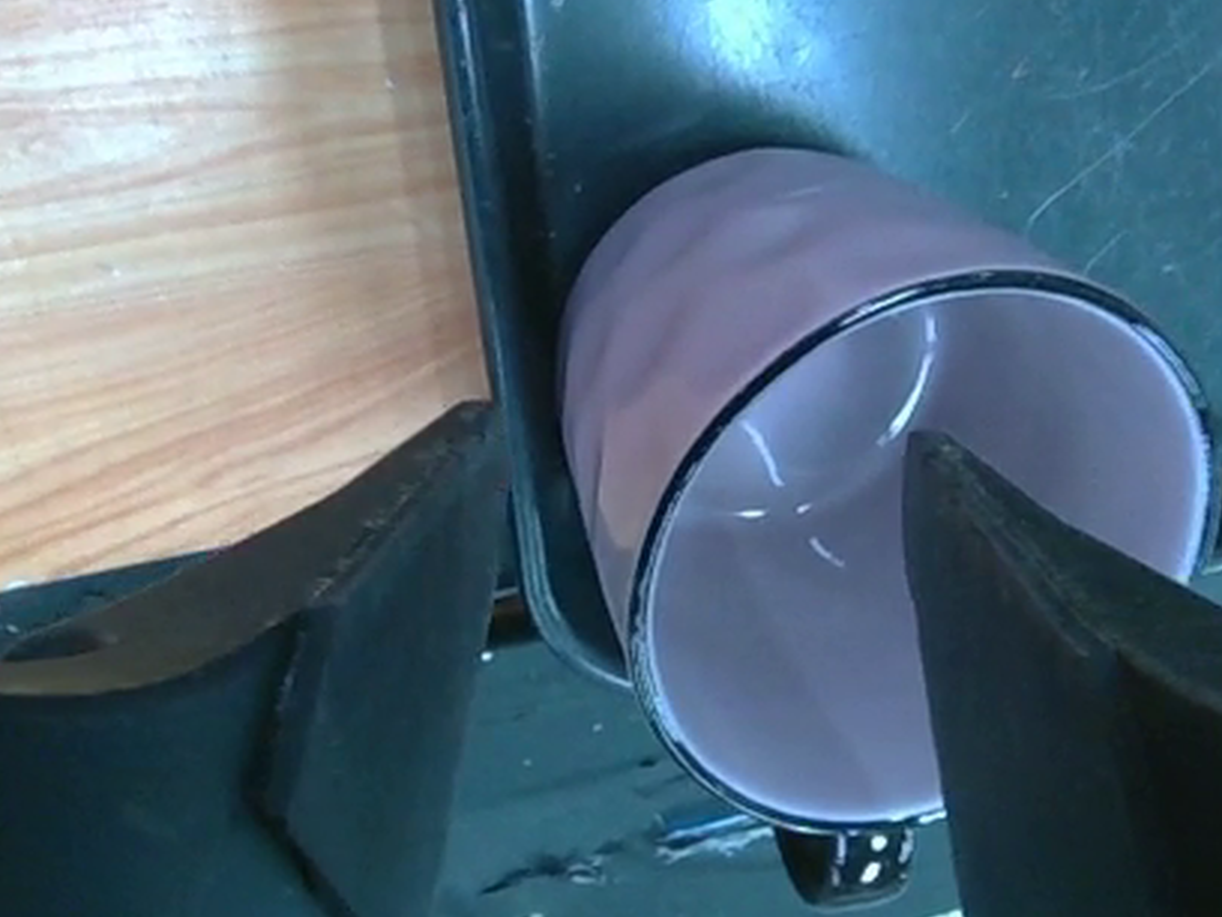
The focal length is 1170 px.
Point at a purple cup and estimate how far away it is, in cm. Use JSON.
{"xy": [789, 310], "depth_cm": 15.0}
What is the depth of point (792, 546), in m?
0.225
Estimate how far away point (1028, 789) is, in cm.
9.1
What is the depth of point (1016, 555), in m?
0.099
